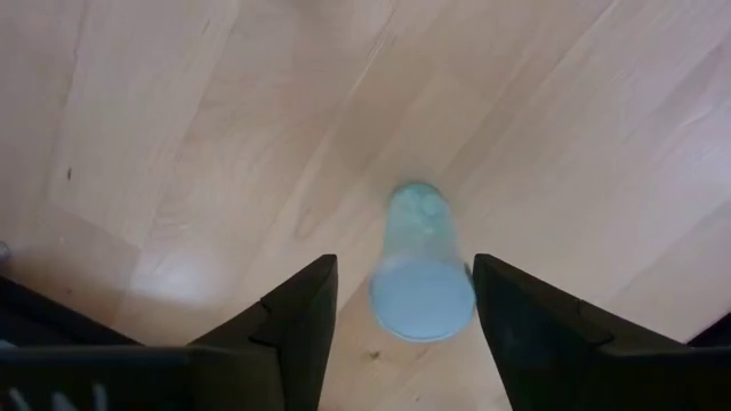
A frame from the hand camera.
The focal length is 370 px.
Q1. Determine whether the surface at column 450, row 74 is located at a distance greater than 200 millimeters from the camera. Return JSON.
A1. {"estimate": false}

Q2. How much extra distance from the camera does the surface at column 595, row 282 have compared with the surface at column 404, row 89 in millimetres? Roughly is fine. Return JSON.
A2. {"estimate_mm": 25}

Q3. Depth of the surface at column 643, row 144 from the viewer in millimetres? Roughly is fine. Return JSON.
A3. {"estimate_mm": 136}

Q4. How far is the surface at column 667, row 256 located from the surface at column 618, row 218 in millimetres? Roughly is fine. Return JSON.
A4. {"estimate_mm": 29}

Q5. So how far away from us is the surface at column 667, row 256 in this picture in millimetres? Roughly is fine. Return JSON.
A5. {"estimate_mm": 153}

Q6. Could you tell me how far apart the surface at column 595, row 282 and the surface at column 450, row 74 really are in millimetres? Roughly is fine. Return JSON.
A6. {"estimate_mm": 110}

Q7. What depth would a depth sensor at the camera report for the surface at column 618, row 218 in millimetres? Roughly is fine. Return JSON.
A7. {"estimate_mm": 148}

